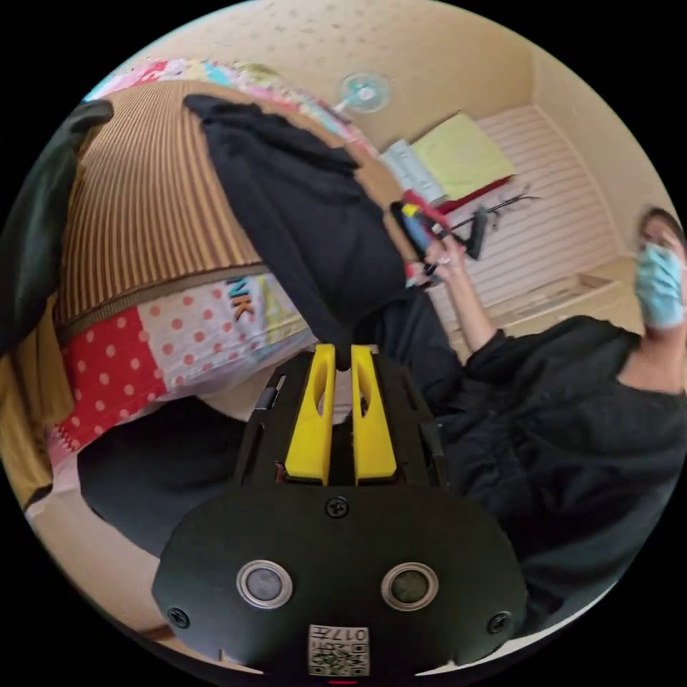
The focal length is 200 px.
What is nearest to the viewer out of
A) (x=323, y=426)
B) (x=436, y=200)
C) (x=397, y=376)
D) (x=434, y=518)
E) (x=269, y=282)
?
(x=434, y=518)

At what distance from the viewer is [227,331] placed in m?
0.18

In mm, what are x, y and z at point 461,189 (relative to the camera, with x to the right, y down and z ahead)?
(1255, -1749, 1577)

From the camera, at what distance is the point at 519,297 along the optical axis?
2.01 meters

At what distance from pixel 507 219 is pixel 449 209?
2.446 ft

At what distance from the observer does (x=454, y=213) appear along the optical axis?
1.93 metres

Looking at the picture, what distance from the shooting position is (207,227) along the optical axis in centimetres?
16.2

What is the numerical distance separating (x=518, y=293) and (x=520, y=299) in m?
0.08

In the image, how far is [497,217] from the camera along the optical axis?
65.19 inches

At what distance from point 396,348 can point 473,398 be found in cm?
25.5

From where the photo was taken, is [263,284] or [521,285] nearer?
[263,284]

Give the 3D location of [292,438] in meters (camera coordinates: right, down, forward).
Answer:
(-0.020, 0.033, 0.070)

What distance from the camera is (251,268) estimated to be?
196mm

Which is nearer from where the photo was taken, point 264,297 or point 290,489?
point 290,489

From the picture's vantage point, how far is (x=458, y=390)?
0.42m

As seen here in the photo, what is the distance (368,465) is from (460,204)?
2808mm

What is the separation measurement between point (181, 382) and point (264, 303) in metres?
0.12

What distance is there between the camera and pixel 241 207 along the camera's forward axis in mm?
175

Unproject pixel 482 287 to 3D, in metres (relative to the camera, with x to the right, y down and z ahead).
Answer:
(1.792, -0.827, 2.236)

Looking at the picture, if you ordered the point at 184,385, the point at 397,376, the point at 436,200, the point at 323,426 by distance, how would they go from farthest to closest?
the point at 436,200 → the point at 184,385 → the point at 397,376 → the point at 323,426

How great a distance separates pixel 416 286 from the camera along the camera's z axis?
0.64 metres

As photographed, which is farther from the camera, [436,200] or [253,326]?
[436,200]

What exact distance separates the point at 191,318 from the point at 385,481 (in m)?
0.19
